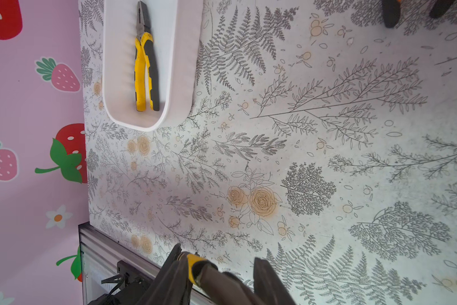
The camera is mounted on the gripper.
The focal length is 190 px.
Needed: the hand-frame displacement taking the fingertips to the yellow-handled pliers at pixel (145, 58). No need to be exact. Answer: Left by 130 mm; up by 96 mm; forward by 307 mm.
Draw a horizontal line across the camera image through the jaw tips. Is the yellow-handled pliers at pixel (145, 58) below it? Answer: No.
